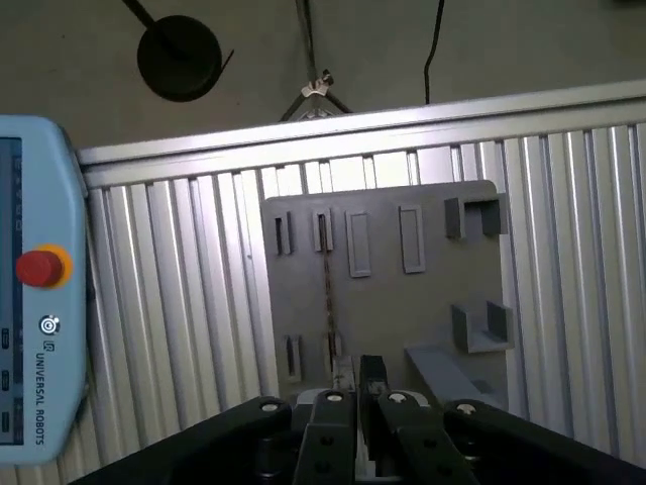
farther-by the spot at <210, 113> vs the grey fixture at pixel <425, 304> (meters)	0.79
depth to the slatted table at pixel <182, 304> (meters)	0.36
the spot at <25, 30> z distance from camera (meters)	1.14
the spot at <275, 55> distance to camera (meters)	1.13
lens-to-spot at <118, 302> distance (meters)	0.36
